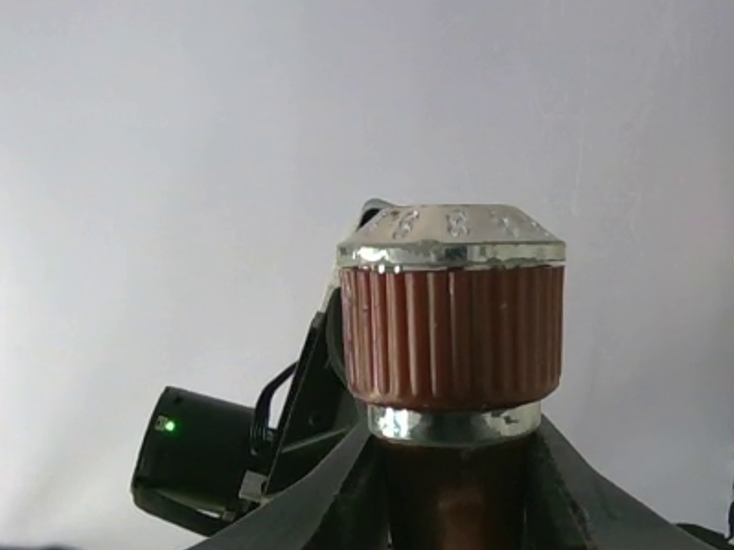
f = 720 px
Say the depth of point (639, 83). approximately 73.3 centimetres
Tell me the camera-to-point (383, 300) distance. approximately 11.0 centimetres
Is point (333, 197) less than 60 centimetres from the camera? no
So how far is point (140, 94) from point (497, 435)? approximately 83.6 centimetres
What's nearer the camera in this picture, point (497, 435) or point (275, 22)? point (497, 435)
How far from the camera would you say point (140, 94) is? approximately 86.7 centimetres
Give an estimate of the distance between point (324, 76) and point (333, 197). approximately 13.0 centimetres
